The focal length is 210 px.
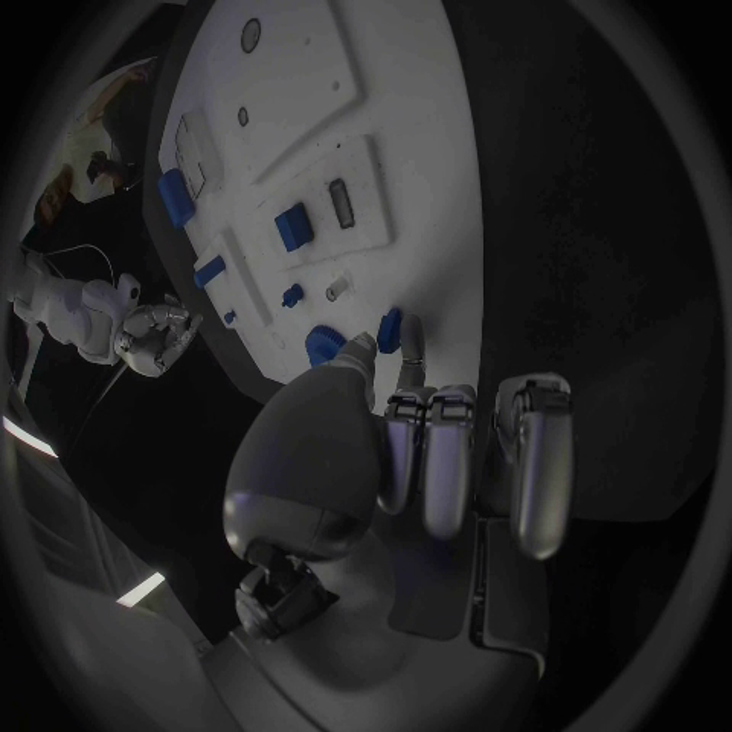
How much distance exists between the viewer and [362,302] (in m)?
0.157

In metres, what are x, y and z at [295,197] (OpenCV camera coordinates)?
(-0.050, -0.091, 0.116)

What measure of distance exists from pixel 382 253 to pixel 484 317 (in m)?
0.073

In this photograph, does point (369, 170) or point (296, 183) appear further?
point (296, 183)

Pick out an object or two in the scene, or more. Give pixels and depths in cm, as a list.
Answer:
- small blue peg [392, 327]: 13.7 cm

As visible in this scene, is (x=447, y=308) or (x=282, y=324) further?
(x=282, y=324)

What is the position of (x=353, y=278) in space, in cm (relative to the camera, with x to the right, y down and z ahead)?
(-1.3, -5.3, 14.8)

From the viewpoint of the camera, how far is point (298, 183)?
0.109 metres

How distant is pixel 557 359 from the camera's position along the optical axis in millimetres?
107

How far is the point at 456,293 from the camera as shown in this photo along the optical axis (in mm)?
116

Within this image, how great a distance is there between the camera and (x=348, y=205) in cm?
10.6

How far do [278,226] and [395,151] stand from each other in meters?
0.081

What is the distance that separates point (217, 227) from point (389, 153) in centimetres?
21.8

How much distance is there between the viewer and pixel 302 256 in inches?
5.76

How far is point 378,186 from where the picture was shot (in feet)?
0.312

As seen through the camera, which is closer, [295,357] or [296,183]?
[296,183]

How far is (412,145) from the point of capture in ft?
0.261

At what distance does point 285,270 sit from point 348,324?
7.2cm
